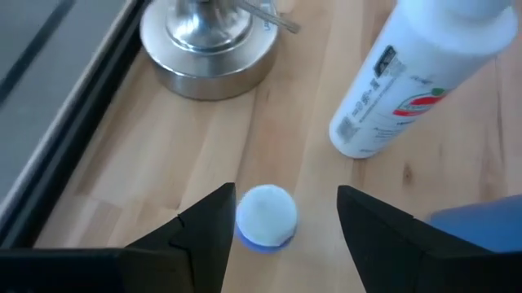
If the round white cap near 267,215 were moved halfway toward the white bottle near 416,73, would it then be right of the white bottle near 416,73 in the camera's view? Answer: no
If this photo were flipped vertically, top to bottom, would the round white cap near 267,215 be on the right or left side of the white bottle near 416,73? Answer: left
